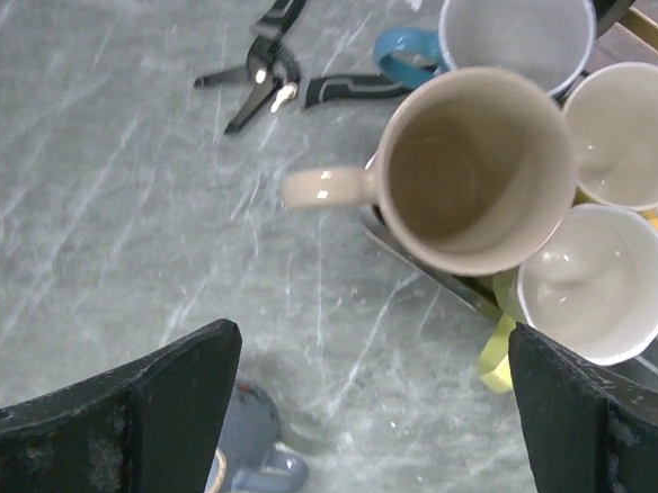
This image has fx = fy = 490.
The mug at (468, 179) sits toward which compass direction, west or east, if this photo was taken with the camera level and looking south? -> West
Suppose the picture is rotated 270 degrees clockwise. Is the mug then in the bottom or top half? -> Top
